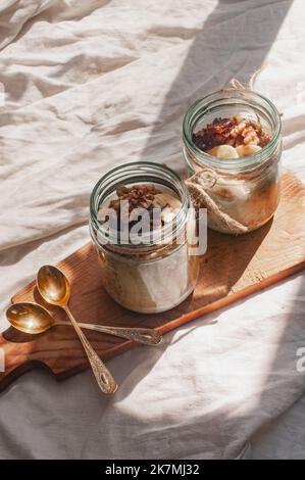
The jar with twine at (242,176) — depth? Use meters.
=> Its depth is about 0.941 m.
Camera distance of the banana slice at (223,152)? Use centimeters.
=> Estimated at 94.6 cm.
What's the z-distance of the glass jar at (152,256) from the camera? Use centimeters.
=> That's 90.7 cm.
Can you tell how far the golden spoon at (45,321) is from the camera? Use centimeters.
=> Close to 96.5 cm.
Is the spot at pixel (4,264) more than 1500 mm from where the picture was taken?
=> no
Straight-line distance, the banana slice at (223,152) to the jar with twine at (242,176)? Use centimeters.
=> 2.5 cm
